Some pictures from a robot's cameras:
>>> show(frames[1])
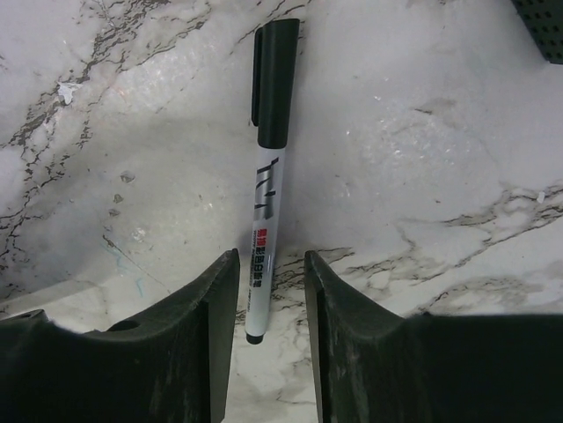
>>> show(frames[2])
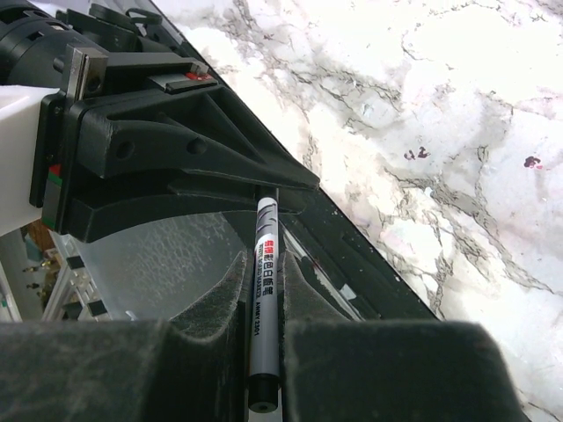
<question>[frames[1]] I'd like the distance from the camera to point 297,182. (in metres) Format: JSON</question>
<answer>{"answer_m": 0.140}</answer>
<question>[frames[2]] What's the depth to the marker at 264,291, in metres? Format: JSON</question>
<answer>{"answer_m": 0.118}</answer>
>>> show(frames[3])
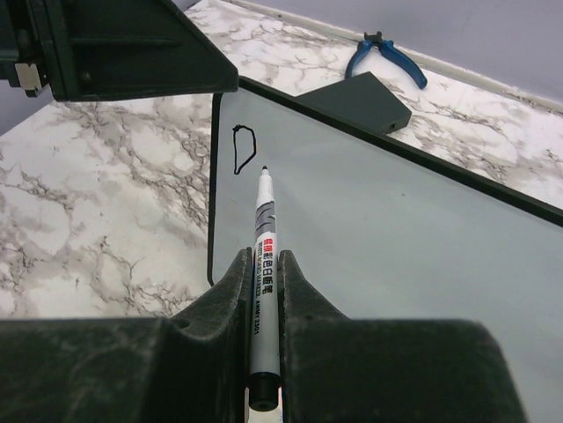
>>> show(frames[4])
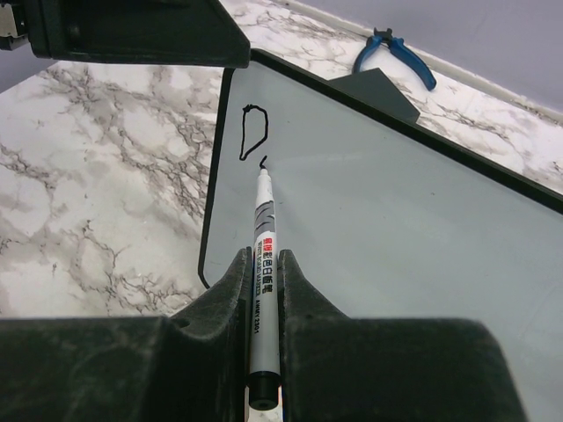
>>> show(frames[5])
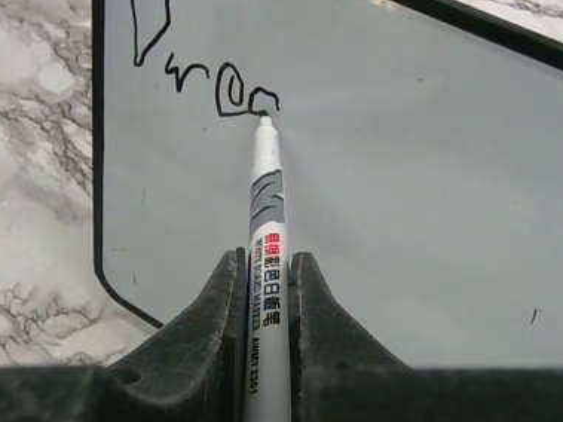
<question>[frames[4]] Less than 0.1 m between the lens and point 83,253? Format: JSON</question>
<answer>{"answer": false}</answer>
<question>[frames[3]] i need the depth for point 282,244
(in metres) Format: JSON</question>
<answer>{"answer_m": 0.244}</answer>
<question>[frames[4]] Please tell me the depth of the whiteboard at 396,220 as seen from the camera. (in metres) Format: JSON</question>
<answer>{"answer_m": 0.175}</answer>
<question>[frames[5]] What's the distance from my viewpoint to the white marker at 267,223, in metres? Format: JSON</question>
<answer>{"answer_m": 0.150}</answer>
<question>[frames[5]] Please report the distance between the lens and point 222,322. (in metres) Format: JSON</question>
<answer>{"answer_m": 0.101}</answer>
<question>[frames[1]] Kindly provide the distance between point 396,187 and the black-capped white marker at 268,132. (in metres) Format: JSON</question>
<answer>{"answer_m": 0.057}</answer>
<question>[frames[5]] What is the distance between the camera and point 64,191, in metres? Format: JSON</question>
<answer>{"answer_m": 0.373}</answer>
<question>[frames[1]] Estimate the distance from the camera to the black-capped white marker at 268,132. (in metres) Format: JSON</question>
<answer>{"answer_m": 0.122}</answer>
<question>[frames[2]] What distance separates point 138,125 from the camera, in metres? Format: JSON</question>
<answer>{"answer_m": 0.122}</answer>
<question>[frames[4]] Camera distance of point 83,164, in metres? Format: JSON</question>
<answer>{"answer_m": 0.393}</answer>
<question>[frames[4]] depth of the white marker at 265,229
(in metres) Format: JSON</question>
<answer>{"answer_m": 0.152}</answer>
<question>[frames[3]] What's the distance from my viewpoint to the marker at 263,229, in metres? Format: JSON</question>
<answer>{"answer_m": 0.154}</answer>
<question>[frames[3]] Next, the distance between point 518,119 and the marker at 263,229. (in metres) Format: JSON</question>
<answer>{"answer_m": 0.494}</answer>
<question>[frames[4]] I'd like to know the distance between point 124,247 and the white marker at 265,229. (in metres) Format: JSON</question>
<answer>{"answer_m": 0.244}</answer>
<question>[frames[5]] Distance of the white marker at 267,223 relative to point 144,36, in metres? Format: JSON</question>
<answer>{"answer_m": 0.101}</answer>
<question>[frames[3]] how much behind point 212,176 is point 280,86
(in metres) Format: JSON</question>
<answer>{"answer_m": 0.277}</answer>
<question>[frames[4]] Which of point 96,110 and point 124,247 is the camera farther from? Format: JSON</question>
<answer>{"answer": "point 96,110"}</answer>
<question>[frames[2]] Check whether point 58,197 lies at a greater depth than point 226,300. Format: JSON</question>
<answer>{"answer": true}</answer>
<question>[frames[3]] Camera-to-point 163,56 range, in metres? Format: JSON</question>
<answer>{"answer_m": 0.162}</answer>
